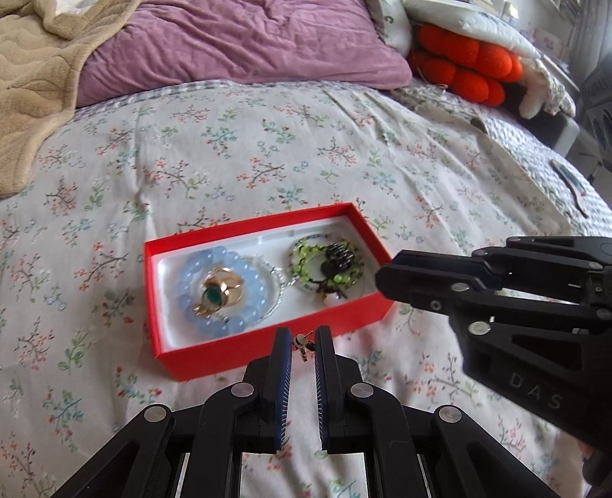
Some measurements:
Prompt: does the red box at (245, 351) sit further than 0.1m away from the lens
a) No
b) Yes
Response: b

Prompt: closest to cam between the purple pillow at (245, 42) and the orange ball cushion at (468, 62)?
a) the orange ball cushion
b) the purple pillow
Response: b

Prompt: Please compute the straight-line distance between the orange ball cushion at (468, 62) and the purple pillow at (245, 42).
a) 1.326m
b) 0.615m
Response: b

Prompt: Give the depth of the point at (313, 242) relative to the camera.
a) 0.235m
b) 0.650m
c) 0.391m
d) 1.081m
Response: a

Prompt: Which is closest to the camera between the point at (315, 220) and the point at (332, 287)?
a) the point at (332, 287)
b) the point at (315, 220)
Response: a

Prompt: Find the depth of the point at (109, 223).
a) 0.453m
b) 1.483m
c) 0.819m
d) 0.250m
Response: d

